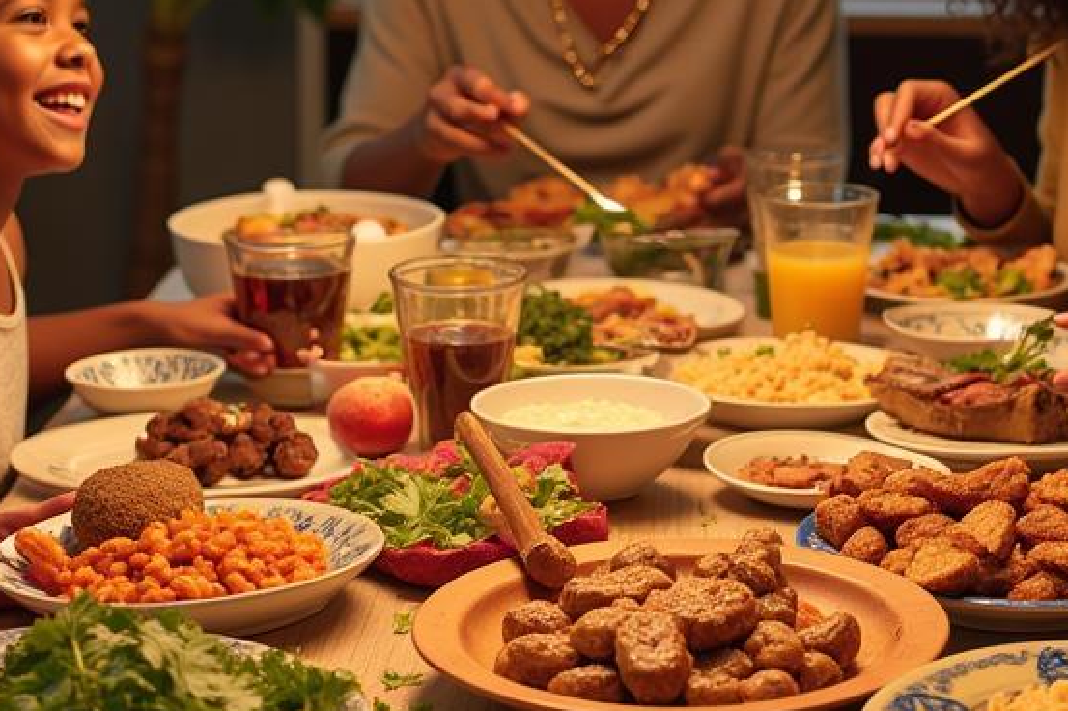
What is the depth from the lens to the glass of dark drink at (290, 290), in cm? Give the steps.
Opposite edges: (289, 233), (289, 367)
Physical span across the line of sight: about 13.0 cm
Span in pixels = 367 - 233 = 134 px
Focal length: about 2350 px
Distance from the camera = focal length * physical span / span in pixels = 2350 * 13.0 / 134 = 228.0 cm
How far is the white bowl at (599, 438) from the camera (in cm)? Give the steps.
Opposite edges: (472, 399), (701, 429)
Physical span across the line of sight: about 19.2 cm
Span in pixels = sqrt((701 - 472)^2 + (429 - 399)^2) = 231 px
Distance from the camera = focal length * physical span / span in pixels = 2350 * 19.2 / 231 = 195.3 cm
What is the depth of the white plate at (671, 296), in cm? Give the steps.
Opposite edges: (553, 282), (746, 323)
Physical span across the line of sight: about 21.8 cm
Span in pixels = sqrt((746 - 553)^2 + (323 - 282)^2) = 197 px
Distance from the camera = focal length * physical span / span in pixels = 2350 * 21.8 / 197 = 260.1 cm
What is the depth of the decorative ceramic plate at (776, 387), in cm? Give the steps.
Opposite edges: (666, 367), (881, 367)
Physical span across the line of sight: about 19.9 cm
Span in pixels = 881 - 666 = 215 px
Distance from the camera = focal length * physical span / span in pixels = 2350 * 19.9 / 215 = 217.5 cm
